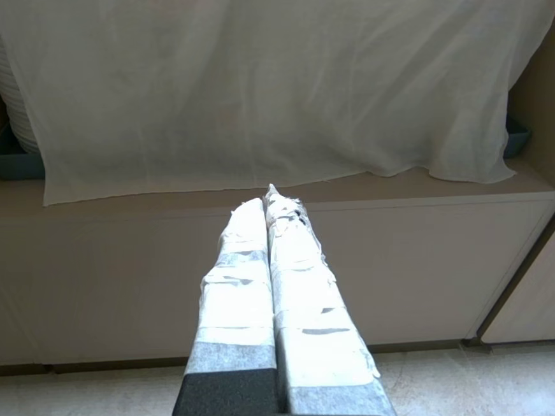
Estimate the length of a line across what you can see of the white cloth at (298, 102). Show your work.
Actual span: about 60.9 cm
Opposite edges: (25, 102), (506, 102)
Apparent span = 506 - 25 = 481 px
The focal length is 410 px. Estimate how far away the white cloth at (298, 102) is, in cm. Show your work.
Depth = focal length * actual span / apparent span = 410 * 60.9 / 481 = 51.9 cm
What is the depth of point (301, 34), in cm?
48.3
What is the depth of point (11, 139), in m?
0.61
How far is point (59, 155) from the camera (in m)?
0.55
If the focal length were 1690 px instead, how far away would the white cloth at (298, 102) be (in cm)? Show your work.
Depth = focal length * actual span / apparent span = 1690 * 60.9 / 481 = 214.0 cm
